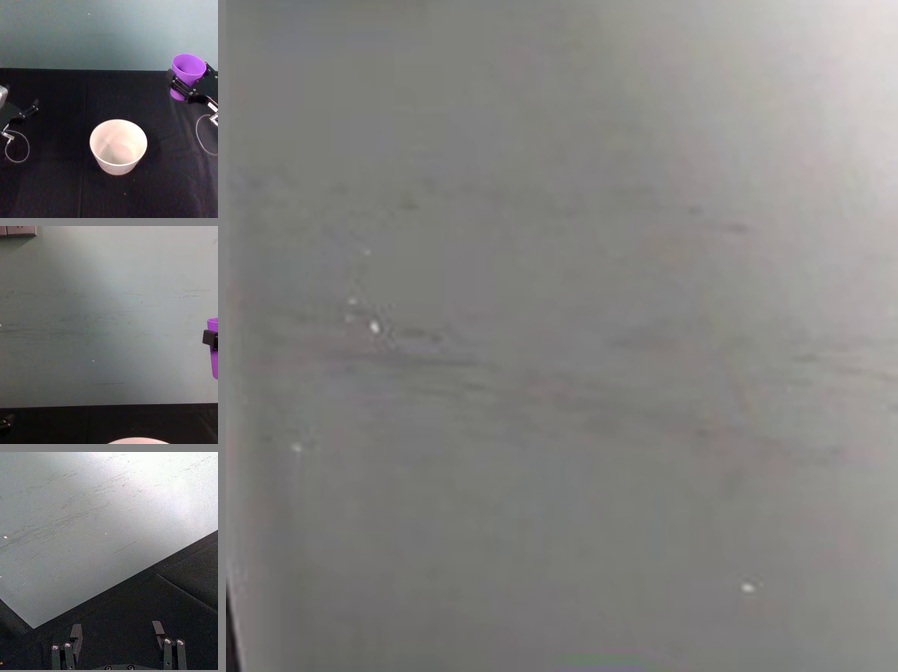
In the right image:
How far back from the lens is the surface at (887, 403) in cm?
Around 72.2 cm.
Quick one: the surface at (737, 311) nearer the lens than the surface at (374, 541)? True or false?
True.
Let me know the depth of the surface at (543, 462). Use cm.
Around 85.6 cm.
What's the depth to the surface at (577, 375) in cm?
Around 83.1 cm.
